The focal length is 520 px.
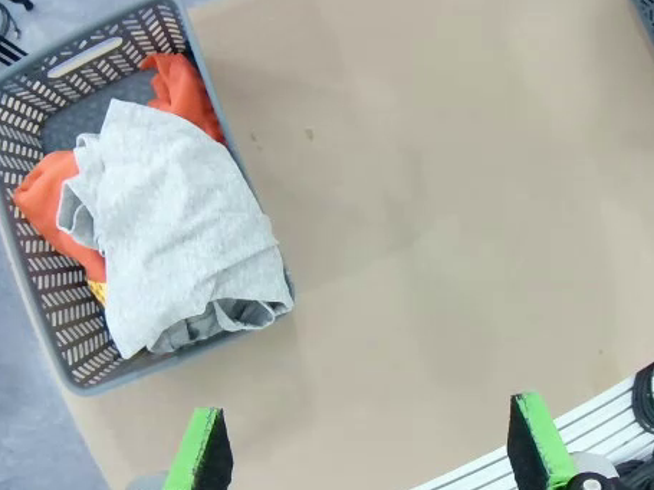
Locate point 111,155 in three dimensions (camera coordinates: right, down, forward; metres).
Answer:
(-0.160, -0.066, 0.360)

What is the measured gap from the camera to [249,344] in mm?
540

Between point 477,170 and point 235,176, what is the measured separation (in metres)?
0.28

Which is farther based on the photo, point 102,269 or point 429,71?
point 429,71

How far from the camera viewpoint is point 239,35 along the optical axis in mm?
535

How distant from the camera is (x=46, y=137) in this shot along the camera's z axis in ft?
1.71

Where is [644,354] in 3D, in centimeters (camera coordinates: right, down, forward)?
(39.6, 13.8, 55.6)

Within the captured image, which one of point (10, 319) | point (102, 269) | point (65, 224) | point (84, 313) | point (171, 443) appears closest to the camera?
point (65, 224)

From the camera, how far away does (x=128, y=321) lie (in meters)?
0.35

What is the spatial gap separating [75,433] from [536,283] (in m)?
1.44

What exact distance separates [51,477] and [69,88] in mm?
1446

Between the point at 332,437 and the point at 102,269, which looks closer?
the point at 102,269

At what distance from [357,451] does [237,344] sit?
178 millimetres

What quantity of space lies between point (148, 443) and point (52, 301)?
8.16 inches

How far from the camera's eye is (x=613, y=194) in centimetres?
55.1

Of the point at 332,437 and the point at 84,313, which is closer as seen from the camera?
the point at 84,313

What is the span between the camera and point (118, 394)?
21.14 inches

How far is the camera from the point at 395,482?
0.55 metres

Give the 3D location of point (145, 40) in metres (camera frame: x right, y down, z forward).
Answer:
(-0.182, -0.201, 0.468)

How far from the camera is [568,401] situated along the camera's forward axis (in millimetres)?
552

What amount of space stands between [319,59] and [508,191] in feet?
0.83

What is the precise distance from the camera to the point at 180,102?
1.415 ft

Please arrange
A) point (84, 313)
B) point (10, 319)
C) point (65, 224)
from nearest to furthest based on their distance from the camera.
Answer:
point (65, 224), point (84, 313), point (10, 319)
